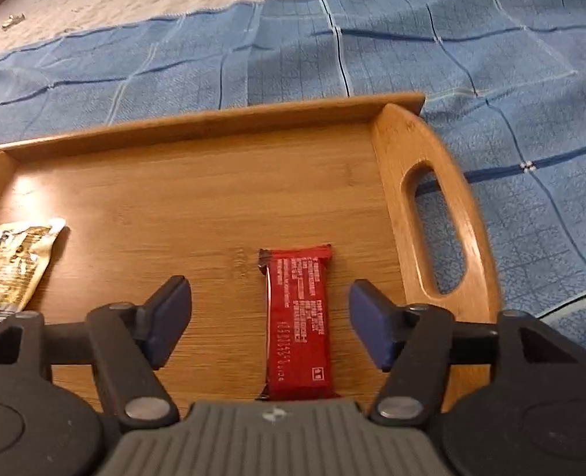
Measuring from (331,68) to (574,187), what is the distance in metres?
0.222

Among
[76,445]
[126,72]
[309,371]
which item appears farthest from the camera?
[126,72]

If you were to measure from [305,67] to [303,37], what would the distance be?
0.141 feet

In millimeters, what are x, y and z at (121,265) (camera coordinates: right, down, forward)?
(-97, 18, 232)

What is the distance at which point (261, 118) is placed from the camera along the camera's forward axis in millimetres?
290

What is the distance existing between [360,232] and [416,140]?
0.212 ft

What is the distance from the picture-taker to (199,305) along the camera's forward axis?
21.0 cm

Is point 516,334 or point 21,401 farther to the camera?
point 516,334

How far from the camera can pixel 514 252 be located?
0.677ft

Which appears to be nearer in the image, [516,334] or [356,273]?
[516,334]

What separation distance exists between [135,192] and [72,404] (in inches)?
9.15

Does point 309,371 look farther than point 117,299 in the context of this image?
No

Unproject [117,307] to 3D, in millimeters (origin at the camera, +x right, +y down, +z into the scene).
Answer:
(-40, 17, 94)

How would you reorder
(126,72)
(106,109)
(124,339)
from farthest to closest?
(126,72) → (106,109) → (124,339)

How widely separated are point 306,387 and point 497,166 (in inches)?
7.18

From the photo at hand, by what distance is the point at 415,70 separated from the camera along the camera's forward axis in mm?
339

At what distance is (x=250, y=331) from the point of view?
19.6cm

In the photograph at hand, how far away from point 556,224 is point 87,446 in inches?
9.48

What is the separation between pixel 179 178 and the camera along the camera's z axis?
27.4 cm

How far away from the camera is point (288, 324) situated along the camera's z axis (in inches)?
6.99

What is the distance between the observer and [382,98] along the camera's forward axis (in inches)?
11.09

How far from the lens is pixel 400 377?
0.070m

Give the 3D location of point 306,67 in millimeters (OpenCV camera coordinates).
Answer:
(13, -144, 348)
